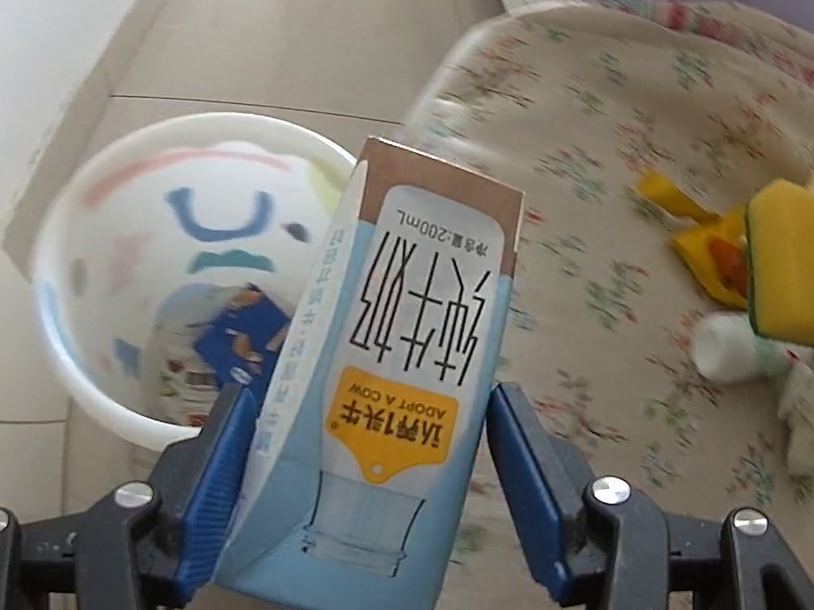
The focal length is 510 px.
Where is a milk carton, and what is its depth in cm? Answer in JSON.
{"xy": [369, 428], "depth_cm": 10.4}
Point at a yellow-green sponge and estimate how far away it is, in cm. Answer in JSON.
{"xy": [795, 272], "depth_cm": 13.6}
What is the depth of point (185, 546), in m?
0.07
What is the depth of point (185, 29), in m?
0.79
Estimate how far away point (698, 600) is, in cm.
5.9
